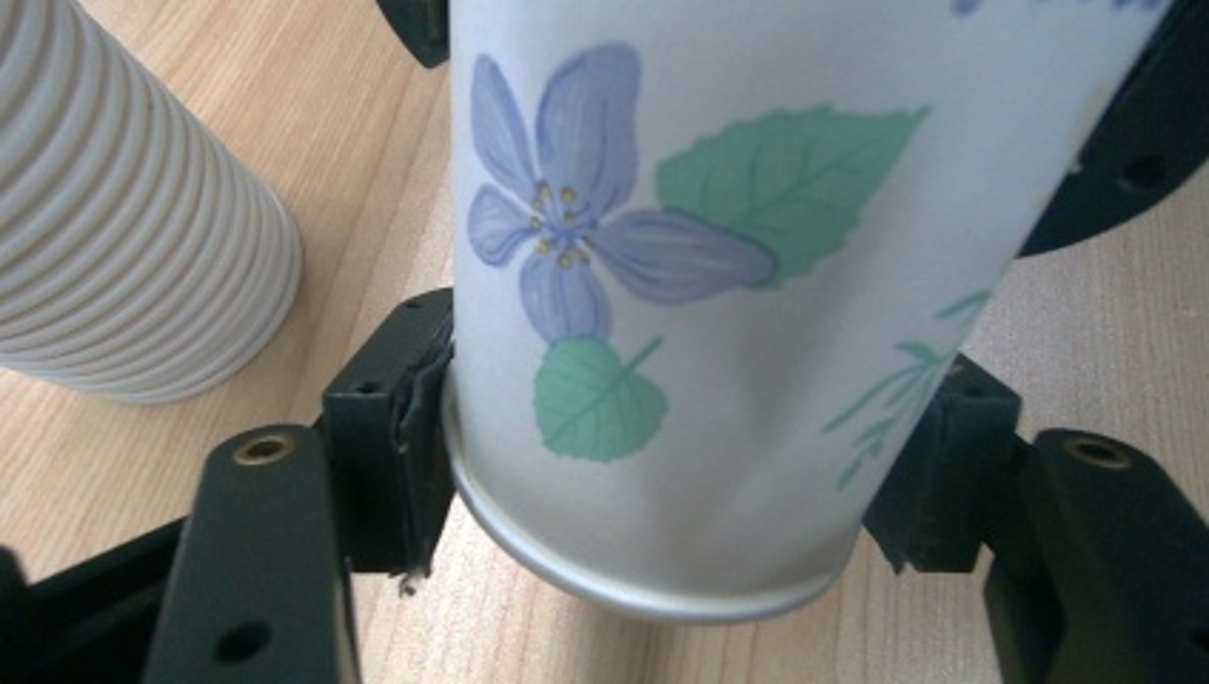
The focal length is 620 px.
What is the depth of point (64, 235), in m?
0.113
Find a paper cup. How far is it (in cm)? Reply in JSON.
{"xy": [152, 249], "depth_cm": 12.9}
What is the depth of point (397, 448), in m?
0.065
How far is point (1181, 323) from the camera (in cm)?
14.8
